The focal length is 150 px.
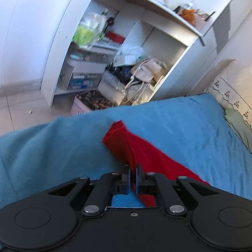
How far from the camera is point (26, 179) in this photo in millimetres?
119

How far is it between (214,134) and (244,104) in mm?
1170

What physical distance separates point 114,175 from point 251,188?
0.67m

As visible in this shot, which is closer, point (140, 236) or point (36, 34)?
point (140, 236)

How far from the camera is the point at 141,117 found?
12.23 inches

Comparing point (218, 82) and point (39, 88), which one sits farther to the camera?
point (218, 82)

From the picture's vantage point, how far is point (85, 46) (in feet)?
2.20

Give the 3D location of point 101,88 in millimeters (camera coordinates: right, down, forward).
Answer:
(-176, -270, 1014)

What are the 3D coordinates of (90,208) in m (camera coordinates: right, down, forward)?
(-0.017, 0.038, 0.060)

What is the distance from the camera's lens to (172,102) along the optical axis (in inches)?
17.98

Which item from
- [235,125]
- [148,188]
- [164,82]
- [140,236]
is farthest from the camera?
[235,125]

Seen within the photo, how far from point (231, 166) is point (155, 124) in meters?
0.39

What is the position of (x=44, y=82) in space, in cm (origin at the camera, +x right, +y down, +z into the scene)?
(-57.4, -30.8, 88.0)

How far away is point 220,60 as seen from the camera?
135.1 cm

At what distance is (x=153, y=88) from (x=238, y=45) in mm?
1472

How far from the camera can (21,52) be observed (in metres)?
0.66

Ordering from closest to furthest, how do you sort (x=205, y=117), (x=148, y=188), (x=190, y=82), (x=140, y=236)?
(x=140, y=236) → (x=148, y=188) → (x=205, y=117) → (x=190, y=82)

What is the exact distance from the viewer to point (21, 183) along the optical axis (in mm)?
114

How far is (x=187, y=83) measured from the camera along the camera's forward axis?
1.21m

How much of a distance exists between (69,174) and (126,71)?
833 mm

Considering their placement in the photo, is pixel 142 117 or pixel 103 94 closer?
pixel 142 117

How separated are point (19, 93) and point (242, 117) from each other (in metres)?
1.87

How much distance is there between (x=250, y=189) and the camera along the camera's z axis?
0.40 metres
